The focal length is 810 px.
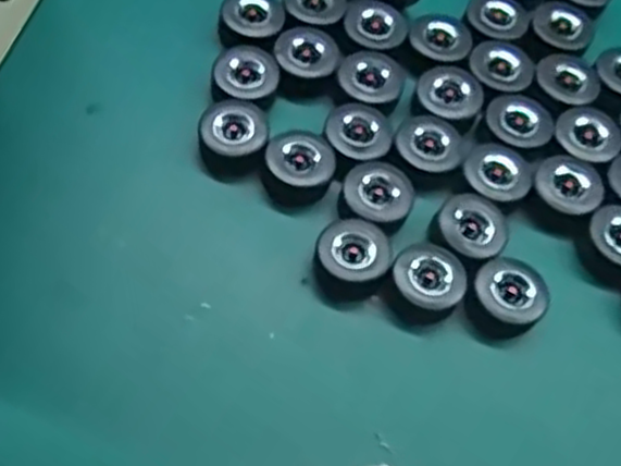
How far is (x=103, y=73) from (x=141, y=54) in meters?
0.025

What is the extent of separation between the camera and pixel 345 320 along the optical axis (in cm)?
40.6

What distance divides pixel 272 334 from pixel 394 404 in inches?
2.76

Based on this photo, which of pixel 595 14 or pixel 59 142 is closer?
pixel 59 142

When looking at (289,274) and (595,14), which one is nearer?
(289,274)

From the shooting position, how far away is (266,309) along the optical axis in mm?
401

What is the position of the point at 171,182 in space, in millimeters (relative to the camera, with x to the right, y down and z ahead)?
(-75, -27, 433)

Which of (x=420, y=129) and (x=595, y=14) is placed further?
(x=595, y=14)

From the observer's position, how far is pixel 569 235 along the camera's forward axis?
448 millimetres

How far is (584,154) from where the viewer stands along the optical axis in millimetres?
458

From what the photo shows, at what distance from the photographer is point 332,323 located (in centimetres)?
40.4

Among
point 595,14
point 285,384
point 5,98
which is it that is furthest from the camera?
point 595,14

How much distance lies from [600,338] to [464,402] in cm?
8.0

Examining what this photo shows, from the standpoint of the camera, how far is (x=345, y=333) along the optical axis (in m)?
0.404

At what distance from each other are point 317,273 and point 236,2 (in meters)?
0.169

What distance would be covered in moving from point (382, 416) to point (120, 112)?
0.703 ft

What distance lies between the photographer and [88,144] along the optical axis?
430 millimetres

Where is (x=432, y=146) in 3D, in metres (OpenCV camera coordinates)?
(0.065, -0.046, 0.446)

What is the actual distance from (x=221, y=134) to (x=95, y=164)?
0.070m

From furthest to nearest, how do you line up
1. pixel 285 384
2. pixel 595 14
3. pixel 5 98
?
1. pixel 595 14
2. pixel 5 98
3. pixel 285 384

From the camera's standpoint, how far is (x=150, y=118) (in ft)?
1.458

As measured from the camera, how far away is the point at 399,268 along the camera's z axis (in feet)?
1.328

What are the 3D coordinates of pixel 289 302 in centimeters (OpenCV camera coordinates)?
(-1.0, 3.5, 40.5)
